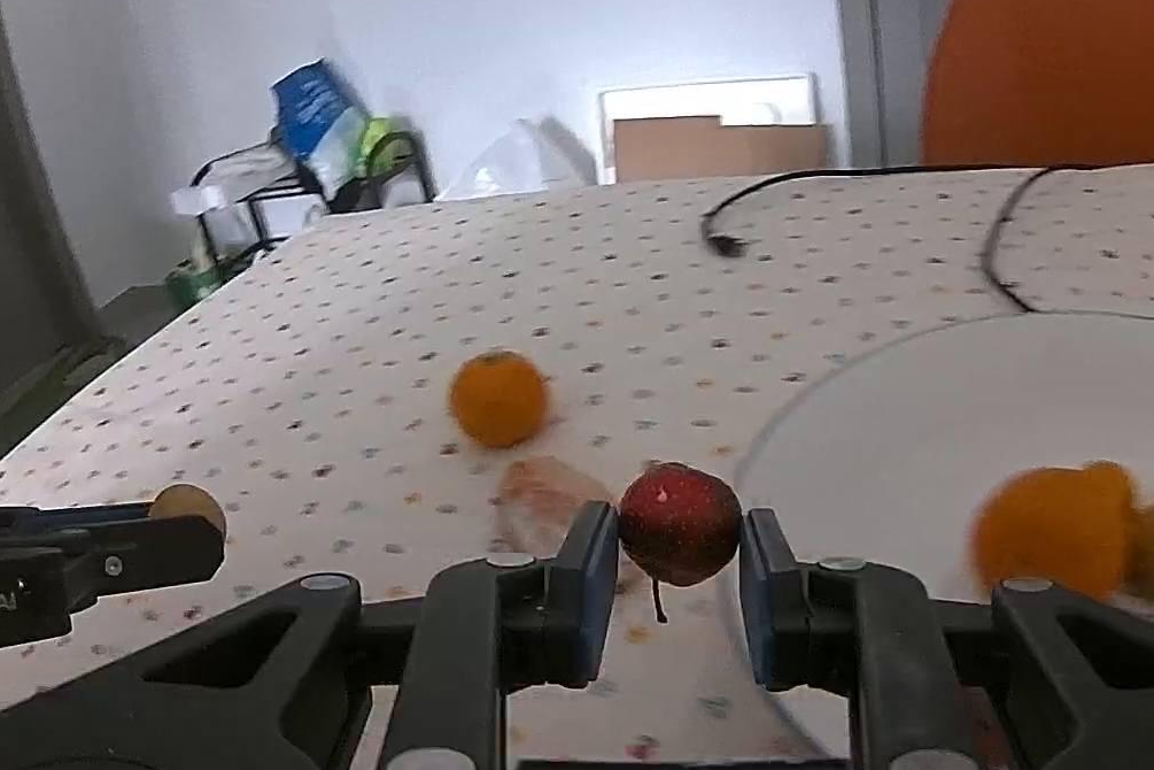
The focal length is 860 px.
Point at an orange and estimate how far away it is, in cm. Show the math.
Location: (497, 392)
Edges: (472, 358), (526, 440)
Span in the image = sqrt((526 - 472)^2 + (440 - 358)^2) = 98 px
Physical span: about 3.8 cm
Distance from the camera = focal length * physical span / span in the image = 860 * 3.8 / 98 = 33.3 cm
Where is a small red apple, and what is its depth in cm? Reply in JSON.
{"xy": [682, 516], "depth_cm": 12.5}
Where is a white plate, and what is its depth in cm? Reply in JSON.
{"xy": [887, 460], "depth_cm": 26.1}
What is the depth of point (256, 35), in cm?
194.4
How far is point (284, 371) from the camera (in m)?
0.418
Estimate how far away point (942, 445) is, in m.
0.267
